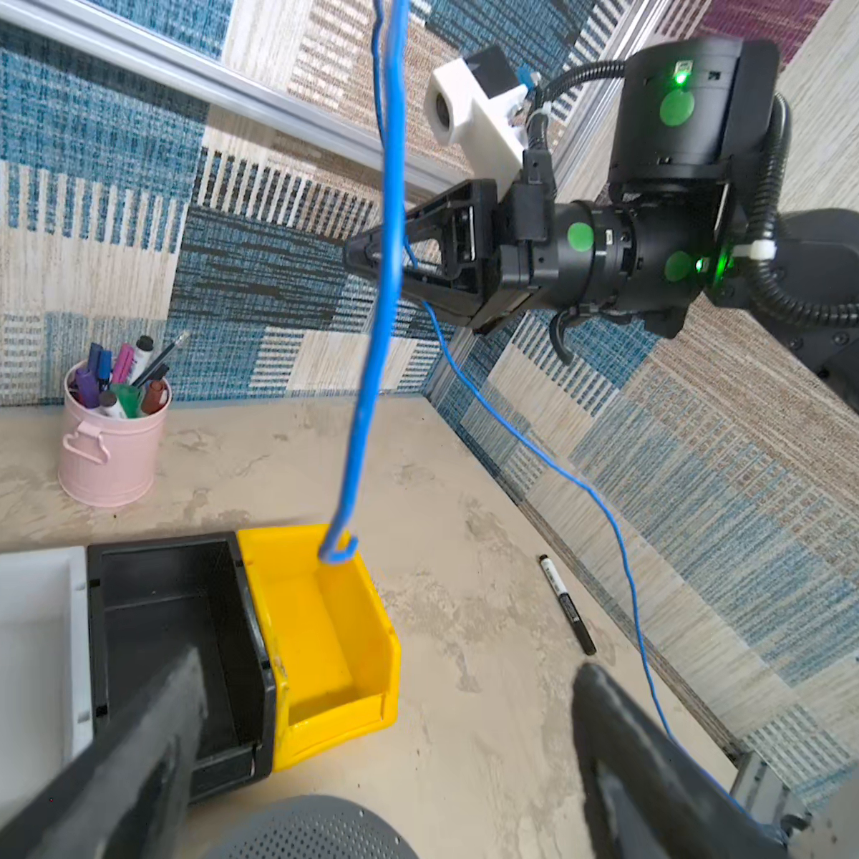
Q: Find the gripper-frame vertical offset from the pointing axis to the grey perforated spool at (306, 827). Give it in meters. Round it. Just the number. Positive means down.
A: 0.29
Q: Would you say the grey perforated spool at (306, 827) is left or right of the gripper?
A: left
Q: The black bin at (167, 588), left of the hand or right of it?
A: left
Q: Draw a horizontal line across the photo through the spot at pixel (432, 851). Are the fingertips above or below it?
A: above
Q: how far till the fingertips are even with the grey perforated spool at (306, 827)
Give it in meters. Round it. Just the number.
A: 0.11
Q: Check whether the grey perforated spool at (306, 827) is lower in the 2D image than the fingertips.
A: yes
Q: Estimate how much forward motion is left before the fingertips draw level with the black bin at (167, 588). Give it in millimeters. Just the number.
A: 279
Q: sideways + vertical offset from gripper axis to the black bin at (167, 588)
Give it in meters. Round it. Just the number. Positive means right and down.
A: (-0.20, 0.25)
